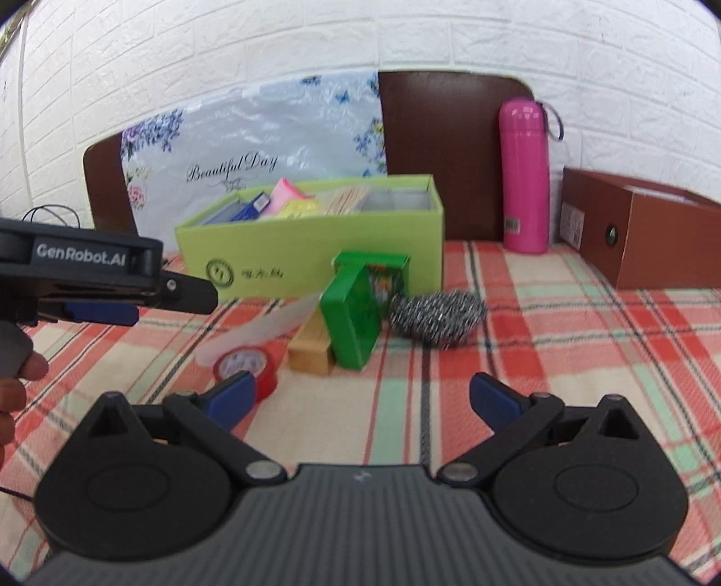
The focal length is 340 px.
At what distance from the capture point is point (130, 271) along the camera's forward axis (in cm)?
9.8

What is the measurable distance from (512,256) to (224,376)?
1.115 feet

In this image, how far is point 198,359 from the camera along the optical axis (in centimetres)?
25.6

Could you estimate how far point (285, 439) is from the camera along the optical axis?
0.188m

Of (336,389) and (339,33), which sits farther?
(339,33)

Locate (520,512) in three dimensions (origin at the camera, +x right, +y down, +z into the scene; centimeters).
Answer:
(2.6, 3.6, 4.2)

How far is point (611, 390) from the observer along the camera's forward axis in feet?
0.609

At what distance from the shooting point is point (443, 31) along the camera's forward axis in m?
0.345

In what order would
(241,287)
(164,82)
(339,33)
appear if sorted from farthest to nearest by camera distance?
(164,82)
(339,33)
(241,287)

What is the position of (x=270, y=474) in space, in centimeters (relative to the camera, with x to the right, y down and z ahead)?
(-1.7, 3.5, 5.6)

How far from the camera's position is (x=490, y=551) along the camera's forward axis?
0.036 metres

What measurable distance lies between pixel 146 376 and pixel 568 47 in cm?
64.9

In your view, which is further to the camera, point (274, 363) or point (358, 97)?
point (358, 97)

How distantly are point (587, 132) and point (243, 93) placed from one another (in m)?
0.511

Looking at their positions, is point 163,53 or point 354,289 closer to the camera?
point 354,289

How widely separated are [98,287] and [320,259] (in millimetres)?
229

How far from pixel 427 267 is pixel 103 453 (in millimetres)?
281

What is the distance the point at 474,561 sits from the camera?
0.035 metres

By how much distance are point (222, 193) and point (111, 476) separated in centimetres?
51.1

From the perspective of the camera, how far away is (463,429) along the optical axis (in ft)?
0.609

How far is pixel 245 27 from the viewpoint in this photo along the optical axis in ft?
1.217

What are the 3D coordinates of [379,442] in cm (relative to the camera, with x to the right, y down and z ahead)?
(1.0, 8.8, 18.4)

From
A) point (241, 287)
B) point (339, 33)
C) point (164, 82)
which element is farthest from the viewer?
point (164, 82)
